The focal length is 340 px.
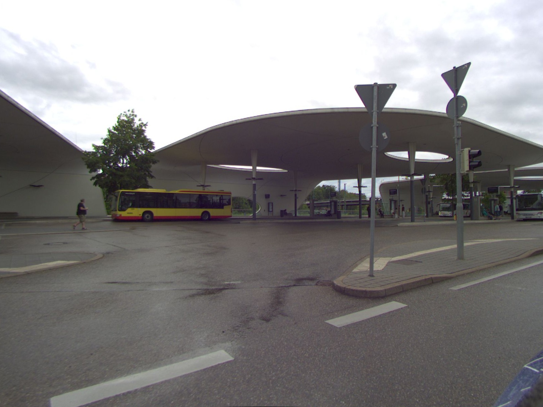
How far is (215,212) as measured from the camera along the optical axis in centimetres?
3559

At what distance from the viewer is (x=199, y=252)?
10449 millimetres

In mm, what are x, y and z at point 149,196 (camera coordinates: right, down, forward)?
(-11464, -649, 31286)

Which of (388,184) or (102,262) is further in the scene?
(388,184)

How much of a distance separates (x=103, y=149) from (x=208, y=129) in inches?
450

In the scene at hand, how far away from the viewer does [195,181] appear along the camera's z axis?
5028 cm

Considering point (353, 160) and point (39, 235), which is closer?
point (39, 235)

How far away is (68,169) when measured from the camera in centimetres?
4012

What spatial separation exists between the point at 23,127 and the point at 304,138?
21.4m

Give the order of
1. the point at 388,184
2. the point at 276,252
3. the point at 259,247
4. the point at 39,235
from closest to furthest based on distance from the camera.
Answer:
the point at 276,252, the point at 259,247, the point at 39,235, the point at 388,184

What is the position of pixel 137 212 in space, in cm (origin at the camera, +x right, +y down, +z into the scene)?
(-1230, 77, 3062)

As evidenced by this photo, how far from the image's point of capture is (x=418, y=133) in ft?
86.6

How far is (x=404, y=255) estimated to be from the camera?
30.6 ft

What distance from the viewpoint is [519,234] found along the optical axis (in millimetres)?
15371

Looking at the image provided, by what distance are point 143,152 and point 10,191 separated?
1612 centimetres

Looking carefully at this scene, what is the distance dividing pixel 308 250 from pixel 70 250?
25.0ft

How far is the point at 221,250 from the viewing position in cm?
1083

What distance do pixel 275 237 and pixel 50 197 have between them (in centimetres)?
3558

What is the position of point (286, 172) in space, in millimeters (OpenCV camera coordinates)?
(2496, -4824, 54996)

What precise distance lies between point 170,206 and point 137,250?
24.3m

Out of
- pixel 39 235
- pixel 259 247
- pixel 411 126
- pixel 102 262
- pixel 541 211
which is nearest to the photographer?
pixel 102 262

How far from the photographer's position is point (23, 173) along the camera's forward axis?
3760cm

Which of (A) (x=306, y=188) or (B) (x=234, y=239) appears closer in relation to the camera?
(B) (x=234, y=239)
